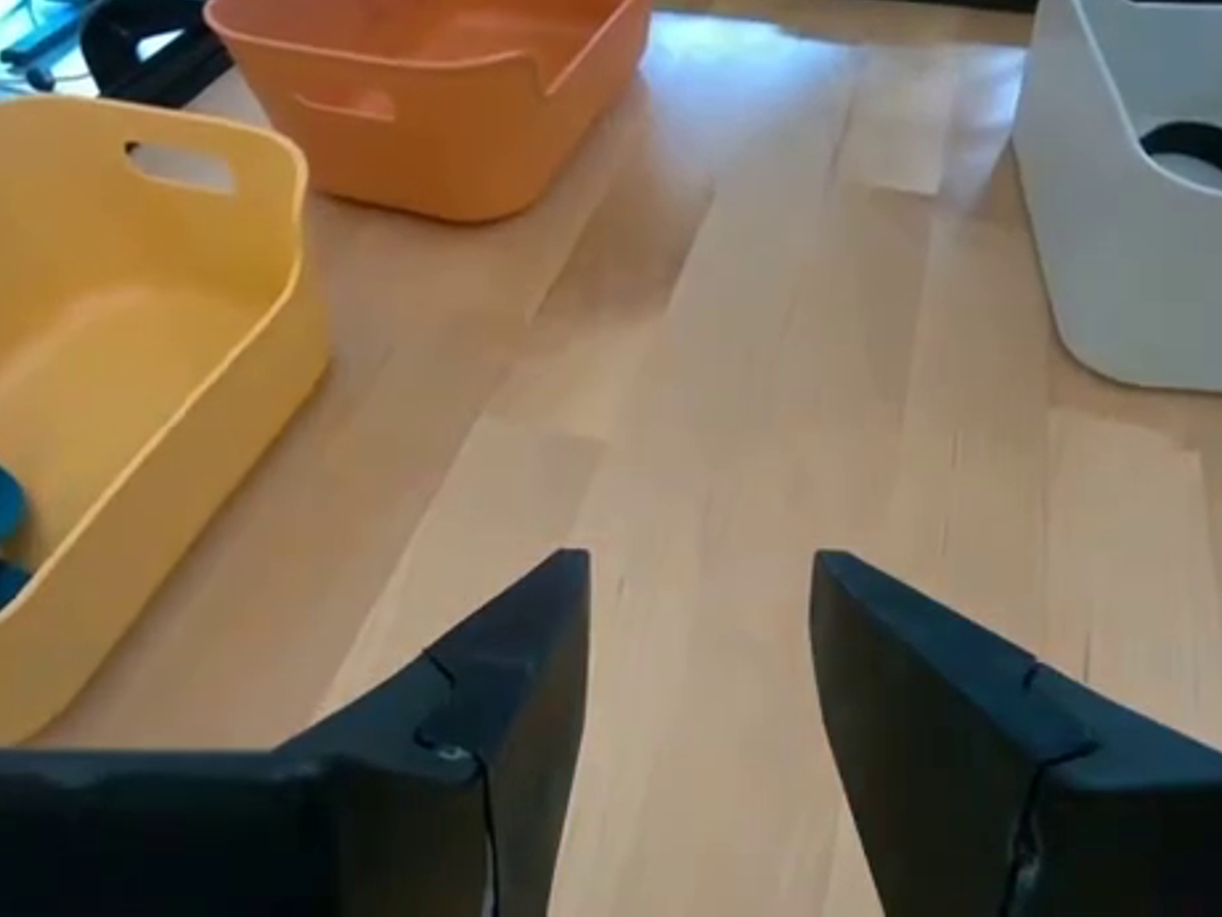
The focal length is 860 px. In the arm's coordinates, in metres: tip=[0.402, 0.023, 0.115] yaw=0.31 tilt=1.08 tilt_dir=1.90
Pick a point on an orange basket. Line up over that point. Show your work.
Orange basket: at (436, 70)
Going straight down, the gripper lands at: (681, 876)
Offset right in the image ~ -0.076 m
Offset up in the image ~ 0.241 m
Image right, in the arm's axes = (cos(yaw), sin(yaw)) = (cos(0.31), sin(0.31)) = (0.952, 0.305)
Image up, in the arm's axes = (-sin(yaw), cos(yaw)) = (-0.305, 0.952)
Move = offset right * image right + offset up * image up = -0.076 * (0.952, 0.305) + 0.241 * (-0.305, 0.952) = (-0.146, 0.206) m
Goal = tip + move = (0.402, 0.023) + (-0.146, 0.206) = (0.256, 0.229) m
Distance to move = sqrt((-0.146)**2 + 0.206**2) = 0.252 m
Lined up already (within 0.02 m)? 0.252 >= 0.02, so no
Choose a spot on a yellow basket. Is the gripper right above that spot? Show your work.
Yellow basket: at (59, 298)
Going straight down, the gripper lands at: (681, 876)
Offset right in the image ~ -0.233 m
Offset up in the image ~ 0.205 m
Image right, in the arm's axes = (cos(yaw), sin(yaw)) = (cos(0.31), sin(0.31)) = (0.952, 0.305)
Image up, in the arm's axes = (-sin(yaw), cos(yaw)) = (-0.305, 0.952)
Move = offset right * image right + offset up * image up = -0.233 * (0.952, 0.305) + 0.205 * (-0.305, 0.952) = (-0.284, 0.124) m
Goal = tip + move = (0.402, 0.023) + (-0.284, 0.124) = (0.118, 0.147) m
Distance to move = sqrt((-0.284)**2 + 0.124**2) = 0.310 m
Lined up (within 0.02 m)? 0.310 >= 0.02, so no
